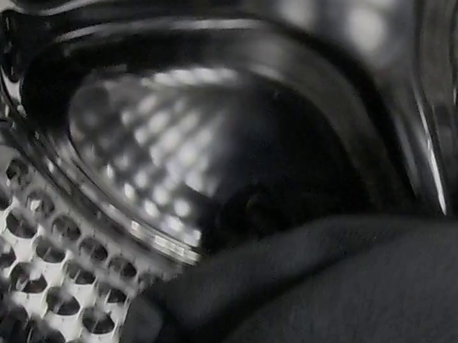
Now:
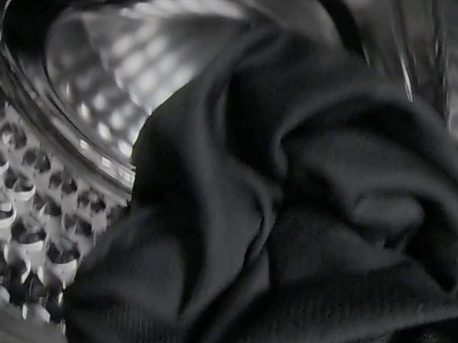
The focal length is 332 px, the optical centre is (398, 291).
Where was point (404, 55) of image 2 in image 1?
[424, 111]
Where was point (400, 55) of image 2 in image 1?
[420, 112]
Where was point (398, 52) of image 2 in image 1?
[419, 109]
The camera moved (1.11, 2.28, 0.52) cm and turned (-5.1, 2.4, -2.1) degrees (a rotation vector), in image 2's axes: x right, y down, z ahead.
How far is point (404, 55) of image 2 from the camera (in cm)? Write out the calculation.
Same point in image 1: (424, 111)
Lens distortion: too large to triangulate
Estimated depth ≈ 21.0 cm
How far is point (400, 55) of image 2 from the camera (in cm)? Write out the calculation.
Same point in image 1: (420, 112)
Lens distortion: too large to triangulate
Estimated depth ≈ 20.9 cm
